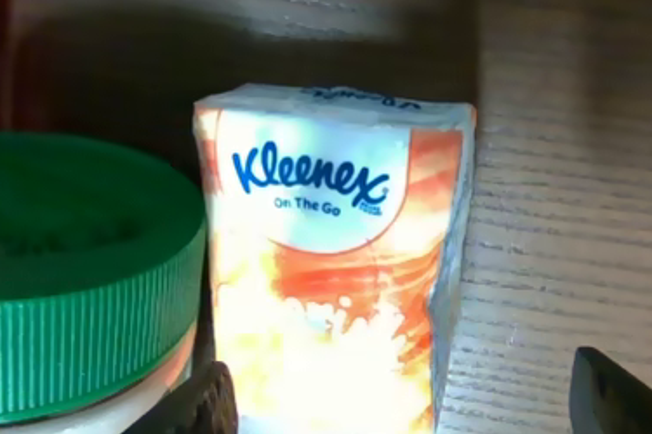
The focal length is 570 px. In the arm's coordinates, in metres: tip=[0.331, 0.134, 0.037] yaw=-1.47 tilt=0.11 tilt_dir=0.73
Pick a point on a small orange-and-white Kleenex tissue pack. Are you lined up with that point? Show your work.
Small orange-and-white Kleenex tissue pack: at (334, 263)
Spot straight below the gripper: (394, 349)
Gap right in the picture ≈ -0.011 m
Gap up in the picture ≈ 0.018 m
Picture right, in the arm's axes = (cos(yaw), sin(yaw)) = (cos(-1.47), sin(-1.47)) = (0.101, -0.995)
Picture up, in the arm's axes = (-sin(yaw), cos(yaw)) = (0.995, 0.101)
Move = gap right * picture right + gap up * picture up = -0.011 * (0.101, -0.995) + 0.018 * (0.995, 0.101) = (0.017, 0.013) m
Target = tip + move = (0.331, 0.134) + (0.017, 0.013) = (0.348, 0.147) m
Length of the move = sqrt(0.017^2 + 0.013^2) = 0.021 m
Lined up (within 0.02 m)? 0.021 >= 0.02, so no
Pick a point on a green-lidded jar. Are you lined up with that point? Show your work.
Green-lidded jar: at (4, 297)
Spot straight below the gripper: (394, 349)
Gap right in the picture ≈ -0.056 m
Gap up in the picture ≈ 0.024 m
Picture right, in the arm's axes = (cos(yaw), sin(yaw)) = (cos(-1.47), sin(-1.47)) = (0.101, -0.995)
Picture up, in the arm's axes = (-sin(yaw), cos(yaw)) = (0.995, 0.101)
Move = gap right * picture right + gap up * picture up = -0.056 * (0.101, -0.995) + 0.024 * (0.995, 0.101) = (0.018, 0.058) m
Target = tip + move = (0.331, 0.134) + (0.018, 0.058) = (0.349, 0.192) m
Length of the move = sqrt(0.018^2 + 0.058^2) = 0.061 m
Lined up (within 0.02 m)? 0.061 >= 0.02, so no
